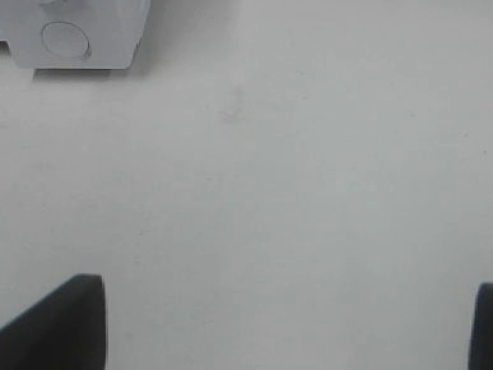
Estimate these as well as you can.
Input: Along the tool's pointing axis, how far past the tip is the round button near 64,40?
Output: 39.9 centimeters
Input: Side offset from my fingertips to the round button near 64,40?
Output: left by 17.1 centimeters
